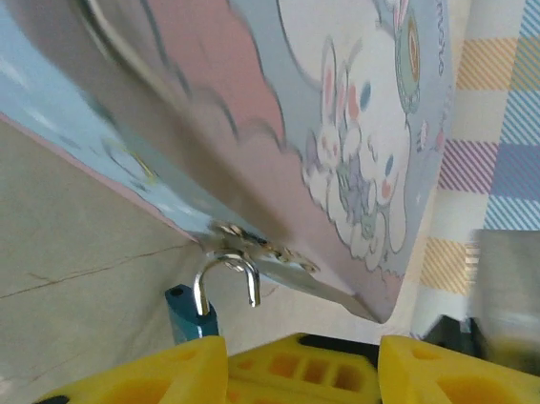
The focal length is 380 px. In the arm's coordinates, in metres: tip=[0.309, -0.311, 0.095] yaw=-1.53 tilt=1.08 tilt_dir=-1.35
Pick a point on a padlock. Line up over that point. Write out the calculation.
Padlock: pixel (191, 317)
Spot straight below the gripper: (107, 287)
Gap right in the picture ≈ 0.011 m
Gap up in the picture ≈ -0.010 m
Picture right, in the arm's axes = (cos(yaw), sin(yaw)) = (cos(-1.53), sin(-1.53)) = (0.041, -0.999)
Picture up, in the arm's axes = (-sin(yaw), cos(yaw)) = (0.999, 0.041)
Move = gap right * picture right + gap up * picture up = 0.011 * (0.041, -0.999) + (-0.010) * (0.999, 0.041) = (-0.010, -0.011) m
Goal = tip + move = (0.309, -0.311) + (-0.010, -0.011) = (0.299, -0.322) m
Length of the move = sqrt((-0.010)^2 + (-0.011)^2) = 0.015 m
Lined up to begin with (within 0.02 m)? 0.015 < 0.02, so yes
